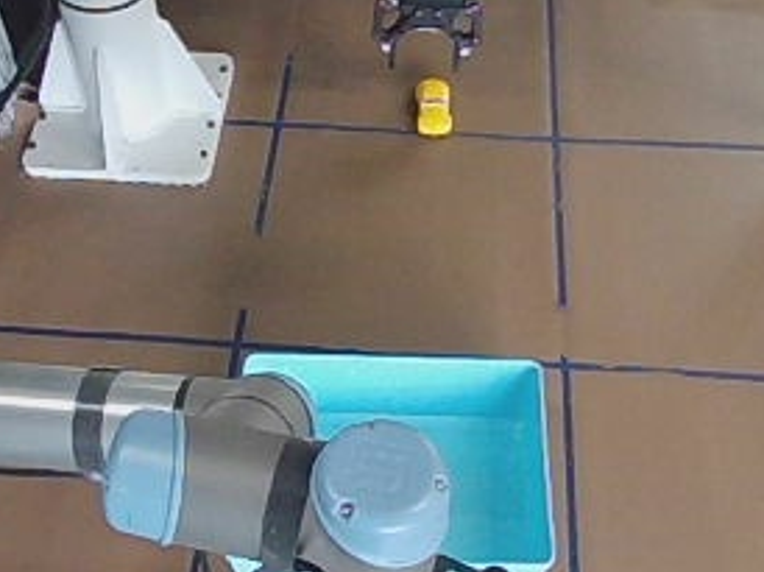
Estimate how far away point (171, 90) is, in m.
1.431
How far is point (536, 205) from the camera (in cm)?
139.3
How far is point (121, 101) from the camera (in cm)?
137.6
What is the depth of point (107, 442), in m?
0.702
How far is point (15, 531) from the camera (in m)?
1.113
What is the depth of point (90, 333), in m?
1.265
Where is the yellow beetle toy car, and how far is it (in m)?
(433, 93), 1.474 m
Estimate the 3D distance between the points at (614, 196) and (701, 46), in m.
0.369
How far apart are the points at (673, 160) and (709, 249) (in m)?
0.173
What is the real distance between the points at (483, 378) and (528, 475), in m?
0.120
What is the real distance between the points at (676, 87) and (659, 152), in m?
0.140
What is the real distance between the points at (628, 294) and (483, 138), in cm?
33.2
